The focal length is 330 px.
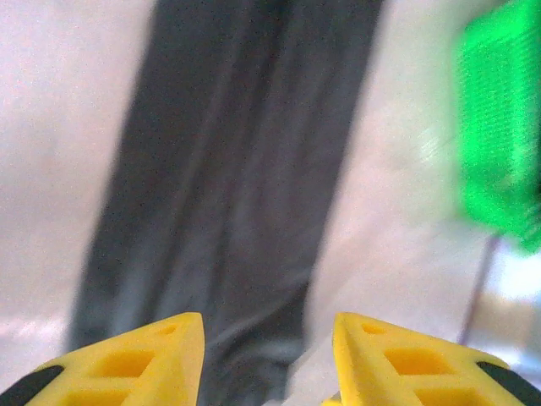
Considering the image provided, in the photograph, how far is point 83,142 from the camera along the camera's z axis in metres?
0.217

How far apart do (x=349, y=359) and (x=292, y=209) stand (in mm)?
254

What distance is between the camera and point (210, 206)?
0.278 m

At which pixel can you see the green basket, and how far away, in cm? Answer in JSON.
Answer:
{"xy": [499, 127], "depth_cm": 43.1}

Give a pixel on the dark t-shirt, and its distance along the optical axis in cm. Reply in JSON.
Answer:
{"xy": [229, 187], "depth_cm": 28.5}

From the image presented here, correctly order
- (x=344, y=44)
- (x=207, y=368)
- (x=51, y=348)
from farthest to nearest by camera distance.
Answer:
(x=344, y=44)
(x=207, y=368)
(x=51, y=348)

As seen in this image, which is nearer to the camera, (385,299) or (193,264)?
(193,264)

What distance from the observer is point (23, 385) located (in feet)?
0.188

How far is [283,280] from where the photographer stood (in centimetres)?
34.0

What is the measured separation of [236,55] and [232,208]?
0.126 meters

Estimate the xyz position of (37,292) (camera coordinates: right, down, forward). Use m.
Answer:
(-0.151, 0.058, 0.217)

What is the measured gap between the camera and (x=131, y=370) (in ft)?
0.237

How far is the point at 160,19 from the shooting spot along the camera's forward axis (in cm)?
23.1

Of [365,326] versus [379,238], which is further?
[379,238]

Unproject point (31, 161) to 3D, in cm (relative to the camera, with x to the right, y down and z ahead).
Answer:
(-14.5, -2.7, 20.3)

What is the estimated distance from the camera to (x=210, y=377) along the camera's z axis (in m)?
0.295

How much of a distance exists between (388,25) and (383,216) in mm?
218

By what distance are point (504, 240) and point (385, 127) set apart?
485 millimetres

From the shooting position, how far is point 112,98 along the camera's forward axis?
0.223 meters
